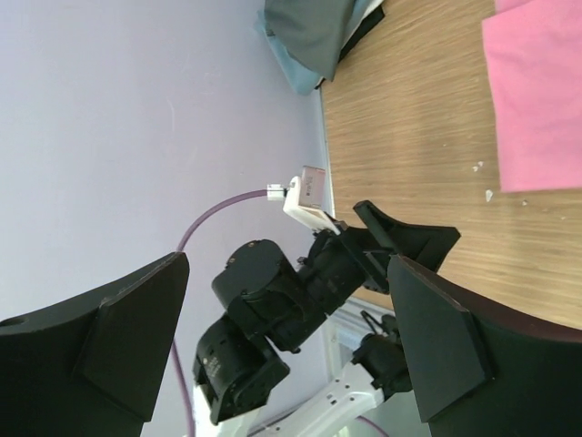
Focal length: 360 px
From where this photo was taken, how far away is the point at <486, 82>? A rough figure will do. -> I'd estimate 46 centimeters.
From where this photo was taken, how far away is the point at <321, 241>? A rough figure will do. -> I'd estimate 36 centimeters.
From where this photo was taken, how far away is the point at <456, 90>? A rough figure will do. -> I'd estimate 50 centimeters.
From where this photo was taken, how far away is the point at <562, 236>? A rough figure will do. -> I'd estimate 42 centimeters.
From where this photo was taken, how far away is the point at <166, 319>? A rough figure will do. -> I'd estimate 13 centimeters.
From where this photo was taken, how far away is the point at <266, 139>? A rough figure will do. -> I'd estimate 77 centimeters.
